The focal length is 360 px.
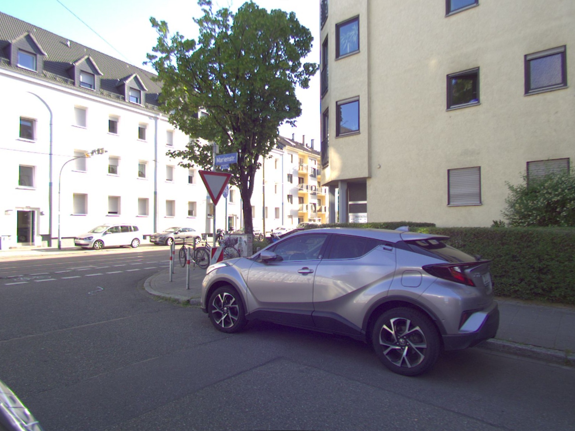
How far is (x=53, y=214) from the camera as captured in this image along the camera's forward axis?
24.0 meters

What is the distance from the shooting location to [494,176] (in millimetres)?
9623

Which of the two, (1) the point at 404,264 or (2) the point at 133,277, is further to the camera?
(2) the point at 133,277

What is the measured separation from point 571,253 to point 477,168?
427 centimetres

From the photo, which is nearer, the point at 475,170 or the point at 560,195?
the point at 560,195

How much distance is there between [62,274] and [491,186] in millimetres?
13045

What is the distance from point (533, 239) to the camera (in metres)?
6.48

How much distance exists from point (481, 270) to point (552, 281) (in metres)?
3.66

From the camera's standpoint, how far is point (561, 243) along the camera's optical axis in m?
6.29

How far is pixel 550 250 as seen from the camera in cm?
624

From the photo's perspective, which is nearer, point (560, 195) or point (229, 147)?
point (560, 195)

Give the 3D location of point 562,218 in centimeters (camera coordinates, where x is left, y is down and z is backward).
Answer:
(-582, 5, -759)

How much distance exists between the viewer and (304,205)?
52.9 metres

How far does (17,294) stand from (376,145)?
34.5ft

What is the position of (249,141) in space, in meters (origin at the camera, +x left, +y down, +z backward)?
(1.50, -2.86, -14.22)

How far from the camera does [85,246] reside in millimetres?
22479

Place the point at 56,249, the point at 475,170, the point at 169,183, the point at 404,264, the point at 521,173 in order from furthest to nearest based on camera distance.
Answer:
the point at 169,183 → the point at 56,249 → the point at 475,170 → the point at 521,173 → the point at 404,264

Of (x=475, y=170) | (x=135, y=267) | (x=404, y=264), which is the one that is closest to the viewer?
(x=404, y=264)

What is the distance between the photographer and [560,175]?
25.9ft

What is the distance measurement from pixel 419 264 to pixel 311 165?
167 feet

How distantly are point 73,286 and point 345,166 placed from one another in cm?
880

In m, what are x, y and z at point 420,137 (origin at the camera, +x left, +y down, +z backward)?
(-4.04, -2.31, -10.92)

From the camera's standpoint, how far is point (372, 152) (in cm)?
1193
